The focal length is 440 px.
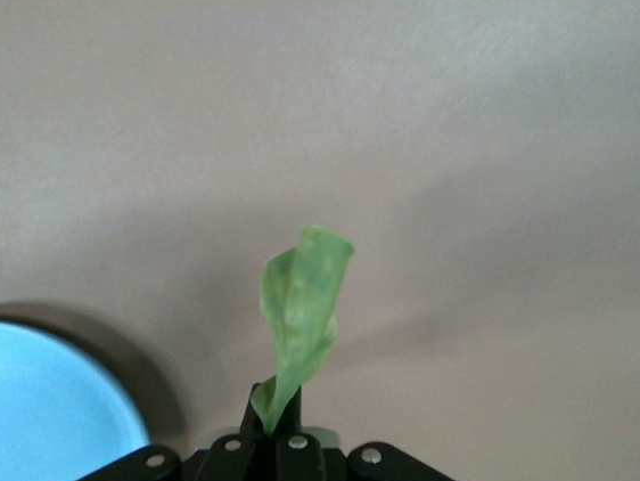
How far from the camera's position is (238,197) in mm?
261

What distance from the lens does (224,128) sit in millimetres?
252

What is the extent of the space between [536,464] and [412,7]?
0.997 ft

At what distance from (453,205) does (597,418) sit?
178 mm

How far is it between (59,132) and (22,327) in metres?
0.116

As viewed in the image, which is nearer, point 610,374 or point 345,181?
point 345,181

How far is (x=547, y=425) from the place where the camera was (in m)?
0.297

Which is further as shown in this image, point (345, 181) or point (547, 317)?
point (547, 317)

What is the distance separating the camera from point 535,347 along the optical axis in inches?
11.23

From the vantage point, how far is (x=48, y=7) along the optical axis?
0.773 feet

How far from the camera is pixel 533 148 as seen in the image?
259mm

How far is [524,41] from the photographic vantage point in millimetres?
247

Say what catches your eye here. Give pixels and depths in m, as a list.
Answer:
- wrinkly green lettuce leaf (300, 317): 0.137 m

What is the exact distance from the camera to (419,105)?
0.252m

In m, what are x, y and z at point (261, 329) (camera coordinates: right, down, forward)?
(-0.037, 0.057, 0.279)

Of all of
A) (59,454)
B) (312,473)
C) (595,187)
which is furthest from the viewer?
(59,454)

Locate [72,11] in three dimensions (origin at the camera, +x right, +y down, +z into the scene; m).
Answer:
(-0.136, -0.126, 0.237)

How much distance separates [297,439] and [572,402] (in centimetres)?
25.3
